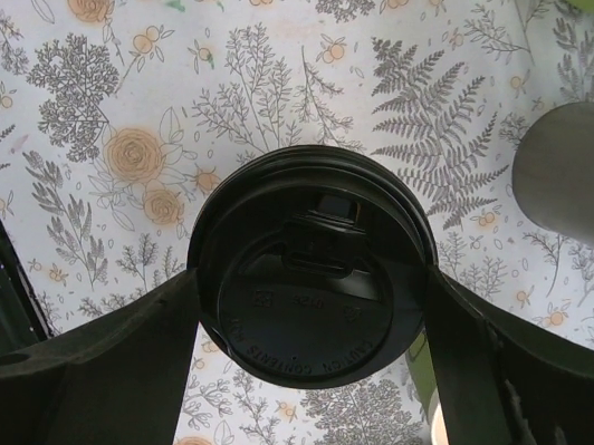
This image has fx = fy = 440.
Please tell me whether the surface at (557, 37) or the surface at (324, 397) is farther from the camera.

surface at (324, 397)

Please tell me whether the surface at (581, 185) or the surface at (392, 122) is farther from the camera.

surface at (392, 122)

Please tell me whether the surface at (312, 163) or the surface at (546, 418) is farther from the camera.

surface at (312, 163)

